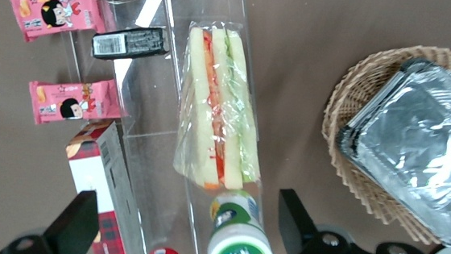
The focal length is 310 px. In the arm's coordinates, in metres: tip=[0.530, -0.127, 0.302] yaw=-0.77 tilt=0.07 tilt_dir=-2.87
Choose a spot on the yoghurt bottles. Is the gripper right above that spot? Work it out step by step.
Yoghurt bottles: at (239, 247)
Where the gripper would land: (201, 139)
Offset right in the image ≈ 0.029 m
Offset up in the image ≈ -0.097 m
Image right, in the arm's axes = (cos(yaw), sin(yaw)) = (cos(-0.77), sin(-0.77)) = (0.718, -0.696)
Image up, in the arm's axes = (-sin(yaw), cos(yaw)) = (0.696, 0.718)
Move = offset right × image right + offset up × image up = 0.029 × (0.718, -0.696) + (-0.097) × (0.696, 0.718) = (-0.047, -0.090) m
Goal = tip + move = (0.530, -0.127) + (-0.047, -0.090) = (0.483, -0.217) m
Distance to move = √((-0.047)² + (-0.090)²) = 0.102 m
Lined up (within 0.02 m)? 0.102 ≥ 0.02, so no
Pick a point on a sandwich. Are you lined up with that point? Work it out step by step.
Sandwich: at (219, 110)
Where the gripper would land: (201, 139)
Offset right in the image ≈ 0.014 m
Offset up in the image ≈ 0.016 m
Image right, in the arm's axes = (cos(yaw), sin(yaw)) = (cos(-0.77), sin(-0.77)) = (0.718, -0.696)
Image up, in the arm's axes = (-sin(yaw), cos(yaw)) = (0.696, 0.718)
Move = offset right × image right + offset up × image up = 0.014 × (0.718, -0.696) + 0.016 × (0.696, 0.718) = (0.021, 0.002) m
Goal = tip + move = (0.530, -0.127) + (0.021, 0.002) = (0.551, -0.125) m
Distance to move = √(0.021² + 0.002²) = 0.021 m
Lined up (within 0.02 m)? 0.021 ≥ 0.02, so no
